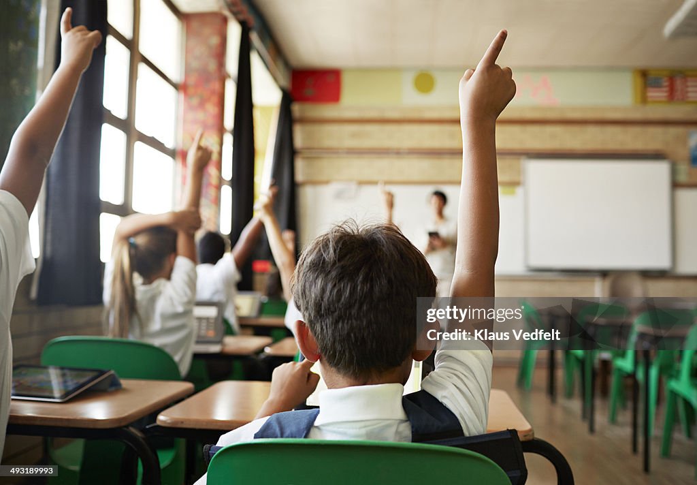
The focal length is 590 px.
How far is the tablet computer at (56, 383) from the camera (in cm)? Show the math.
Edges: (11, 378), (110, 385)
True size ≈ 22.8 cm
Apparent size = √((110 − 11)² + (385 − 378)²) = 99 px
Distance from the camera = focal length × true size ÷ apparent size = 590 × 22.8 ÷ 99 = 135.9 cm
